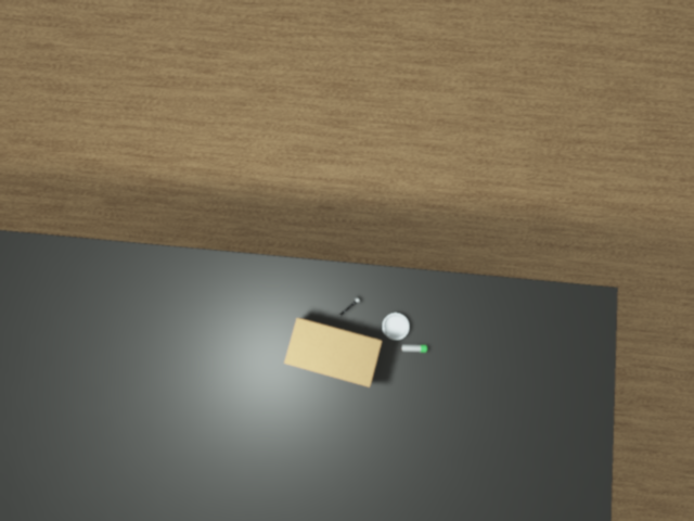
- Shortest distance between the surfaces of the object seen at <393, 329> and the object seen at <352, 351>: 0.015 metres
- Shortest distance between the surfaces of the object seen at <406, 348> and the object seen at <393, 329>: 0.013 metres
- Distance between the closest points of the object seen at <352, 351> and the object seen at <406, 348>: 0.046 metres
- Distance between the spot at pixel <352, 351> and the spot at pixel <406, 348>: 0.125 metres
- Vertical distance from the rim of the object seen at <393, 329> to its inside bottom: 0.011 metres
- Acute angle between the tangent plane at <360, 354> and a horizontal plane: 0 deg
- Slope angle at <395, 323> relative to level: 1 deg
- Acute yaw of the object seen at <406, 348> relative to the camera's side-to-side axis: 2 deg
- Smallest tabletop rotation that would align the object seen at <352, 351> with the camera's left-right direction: 15 deg
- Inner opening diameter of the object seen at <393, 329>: 0.048 metres
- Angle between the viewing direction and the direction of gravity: 8 deg
